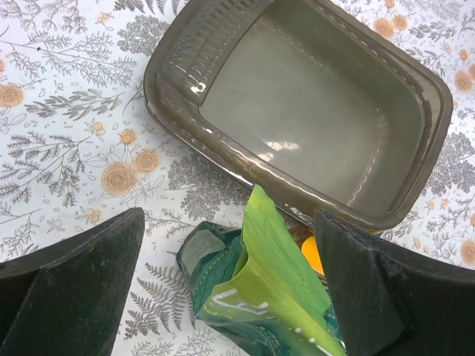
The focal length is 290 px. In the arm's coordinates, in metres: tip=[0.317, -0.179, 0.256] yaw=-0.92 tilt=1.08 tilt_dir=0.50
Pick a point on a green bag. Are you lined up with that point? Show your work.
Green bag: pixel (257, 292)
Spot straight below the gripper: (182, 226)
Gap right in the image: about 0.026 m
Gap up in the image: about -0.044 m
Image right, in the arm's axes = (cos(yaw), sin(yaw)) = (cos(-0.92), sin(-0.92)) = (0.606, -0.796)
Image up, in the arm's axes = (-sin(yaw), cos(yaw)) = (0.796, 0.606)
Move = gap right * image right + gap up * image up = 0.026 * (0.606, -0.796) + (-0.044) * (0.796, 0.606) = (-0.019, -0.047) m
Target = tip + move = (0.317, -0.179) + (-0.019, -0.047) = (0.298, -0.226) m
Length of the move = sqrt((-0.019)^2 + (-0.047)^2) = 0.051 m
Lined up (within 0.02 m)? 0.051 >= 0.02, so no
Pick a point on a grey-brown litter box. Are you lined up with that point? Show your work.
Grey-brown litter box: pixel (314, 111)
Spot straight below the gripper: (182, 226)
Gap right in the image: about 0.190 m
Gap up in the image: about 0.173 m
Image right, in the arm's axes = (cos(yaw), sin(yaw)) = (cos(-0.92), sin(-0.92)) = (0.606, -0.796)
Image up, in the arm's axes = (-sin(yaw), cos(yaw)) = (0.796, 0.606)
Move = gap right * image right + gap up * image up = 0.190 * (0.606, -0.796) + 0.173 * (0.796, 0.606) = (0.253, -0.046) m
Target = tip + move = (0.317, -0.179) + (0.253, -0.046) = (0.570, -0.225) m
Length of the move = sqrt(0.253^2 + (-0.046)^2) = 0.257 m
Lined up (within 0.02 m)? 0.257 >= 0.02, so no
